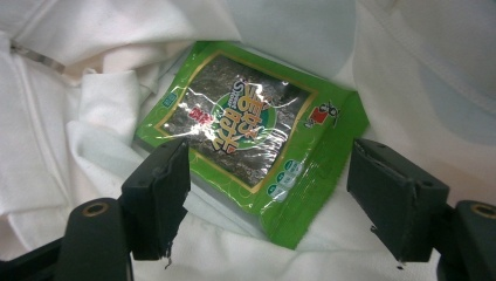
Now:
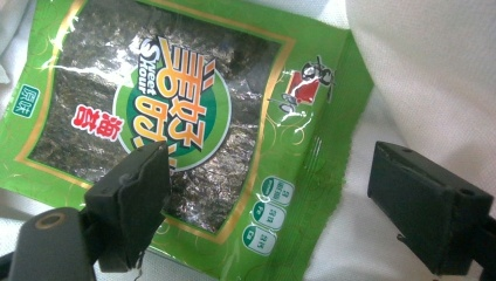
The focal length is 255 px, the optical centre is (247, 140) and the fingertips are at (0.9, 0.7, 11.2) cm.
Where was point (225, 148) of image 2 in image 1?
[268, 141]
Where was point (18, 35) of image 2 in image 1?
[169, 71]
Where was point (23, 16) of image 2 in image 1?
[175, 63]
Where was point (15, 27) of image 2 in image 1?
[169, 67]
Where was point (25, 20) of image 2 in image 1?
[175, 65]
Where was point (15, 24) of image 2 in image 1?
[170, 66]
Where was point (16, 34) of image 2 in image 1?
[168, 71]
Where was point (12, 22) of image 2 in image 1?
[169, 65]
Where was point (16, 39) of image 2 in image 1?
[168, 73]
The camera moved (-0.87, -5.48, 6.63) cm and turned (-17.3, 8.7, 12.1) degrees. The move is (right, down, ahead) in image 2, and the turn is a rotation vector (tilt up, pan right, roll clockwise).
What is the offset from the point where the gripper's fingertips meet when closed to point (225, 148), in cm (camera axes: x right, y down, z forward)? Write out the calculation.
Match in image 1: (268, 141)
Lens distortion: small
With the camera's turn undone = (268, 141) rotated by (17.3, -8.7, -12.1) degrees = (221, 62)
Shift in y = 62 - 148 = -86 px
Pixels from centre = 62 - 140 = -78 px
Depth = (focal length * move down - pixels from centre * move ahead) / shift = (255 * (-5.48) - (-78) * 6.63) / (-86) = (-1397.4 - (-517.14)) / (-86) = -880.26 / (-86) = 10.2 cm
Right of the camera = (x - centre x) * depth / focal length = (225 - 247) * 10.2 / 255 = -0.9 cm
Down from the camera = (y - centre y) * depth / focal length = (148 - 140) * 10.2 / 255 = 0.3 cm
Offset = (right, down, depth) - fingertips = (-0.9, 0.3, 10.2) - (0.9, 0.7, 11.2) = (-1.8, -0.4, -1.0) cm
Between the fingers? yes
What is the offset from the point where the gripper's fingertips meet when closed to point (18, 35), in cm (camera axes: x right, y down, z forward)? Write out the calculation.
Match in image 1: (169, 71)
Lens distortion: small
With the camera's turn undone = (169, 71) rotated by (17.3, -8.7, -12.1) degrees = (85, -3)
Shift in x = 85 - 18 = 67 px
Pixels from centre = 85 - 247 = -162 px
Depth = (focal length * move right - pixels from centre * move ahead) / shift = (255 * (-0.87) - (-162) * 6.63) / 67 = (-221.85 - (-1074.06)) / 67 = 852.21 / 67 = 12.7 cm
Right of the camera = (x - centre x) * depth / focal length = (18 - 247) * 12.7 / 255 = -11.4 cm
Down from the camera = (y - centre y) * depth / focal length = (35 - 140) * 12.7 / 255 = -5.2 cm
Offset = (right, down, depth) - fingertips = (-11.4, -5.2, 12.7) - (0.9, 0.7, 11.2) = (-12.3, -5.9, 1.5) cm
Between the fingers? no
